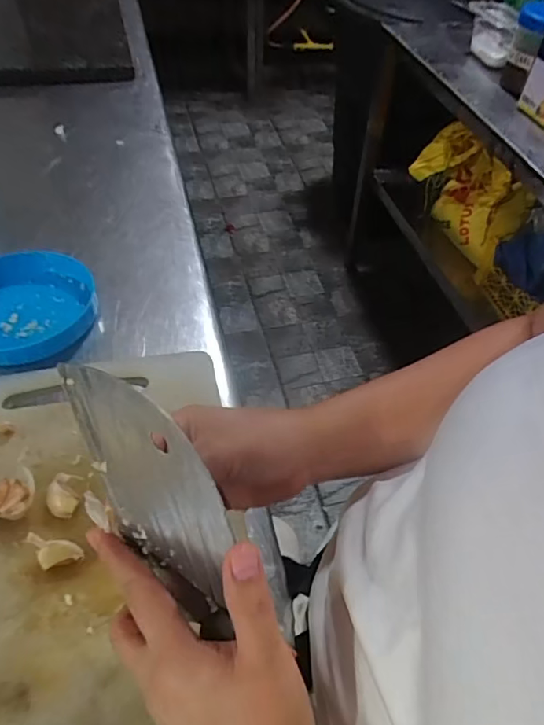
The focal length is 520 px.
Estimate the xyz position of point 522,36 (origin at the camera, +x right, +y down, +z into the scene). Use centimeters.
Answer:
(56.6, -73.3, 117.1)

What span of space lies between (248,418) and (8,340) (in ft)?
1.060

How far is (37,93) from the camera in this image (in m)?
0.914

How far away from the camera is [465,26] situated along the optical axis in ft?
4.869

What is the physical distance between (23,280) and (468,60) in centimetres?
129.1

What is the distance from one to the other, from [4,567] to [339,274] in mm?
1896

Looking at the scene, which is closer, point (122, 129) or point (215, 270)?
point (122, 129)

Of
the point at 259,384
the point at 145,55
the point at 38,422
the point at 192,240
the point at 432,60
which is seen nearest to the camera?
the point at 38,422

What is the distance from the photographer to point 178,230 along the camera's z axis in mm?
673

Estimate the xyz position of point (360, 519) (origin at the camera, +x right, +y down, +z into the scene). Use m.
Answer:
(0.052, 0.092, 0.298)

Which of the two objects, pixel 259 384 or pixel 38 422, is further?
pixel 259 384

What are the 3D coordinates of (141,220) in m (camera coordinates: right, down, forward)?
(-0.163, -0.178, 0.686)

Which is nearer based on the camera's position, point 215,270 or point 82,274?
point 82,274

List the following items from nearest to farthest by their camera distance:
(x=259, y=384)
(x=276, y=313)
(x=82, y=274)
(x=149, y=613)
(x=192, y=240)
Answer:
1. (x=149, y=613)
2. (x=82, y=274)
3. (x=192, y=240)
4. (x=259, y=384)
5. (x=276, y=313)

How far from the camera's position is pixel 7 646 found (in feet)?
1.106

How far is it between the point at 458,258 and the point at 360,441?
1294mm

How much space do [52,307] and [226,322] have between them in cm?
131.7

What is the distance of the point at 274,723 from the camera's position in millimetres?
208

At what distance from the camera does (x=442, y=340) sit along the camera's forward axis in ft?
5.976

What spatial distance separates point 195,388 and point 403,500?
0.947ft

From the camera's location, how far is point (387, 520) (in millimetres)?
264

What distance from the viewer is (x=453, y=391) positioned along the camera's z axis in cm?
33.1

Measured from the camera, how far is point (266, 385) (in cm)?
171.6
